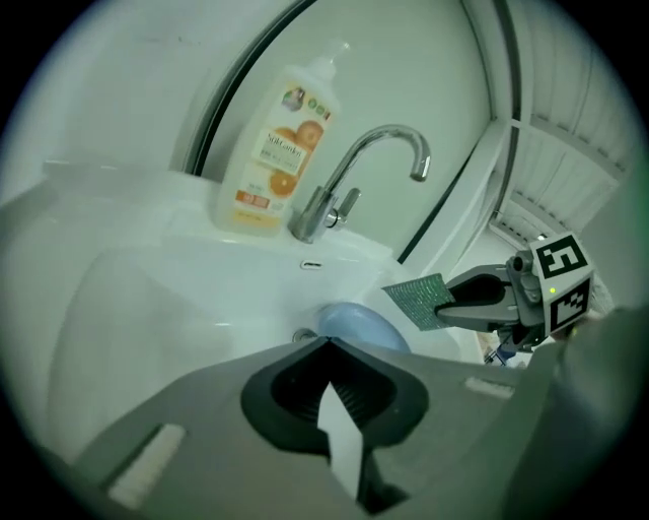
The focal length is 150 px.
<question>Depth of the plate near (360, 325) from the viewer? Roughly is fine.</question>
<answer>36cm</answer>
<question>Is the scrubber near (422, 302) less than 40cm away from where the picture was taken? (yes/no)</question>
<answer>yes</answer>
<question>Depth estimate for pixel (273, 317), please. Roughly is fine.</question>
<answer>27cm</answer>
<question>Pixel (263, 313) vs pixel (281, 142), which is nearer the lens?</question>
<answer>pixel (281, 142)</answer>
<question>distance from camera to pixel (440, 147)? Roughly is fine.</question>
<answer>64cm</answer>
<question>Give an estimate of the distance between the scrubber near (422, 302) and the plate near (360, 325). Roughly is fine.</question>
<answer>22cm</answer>
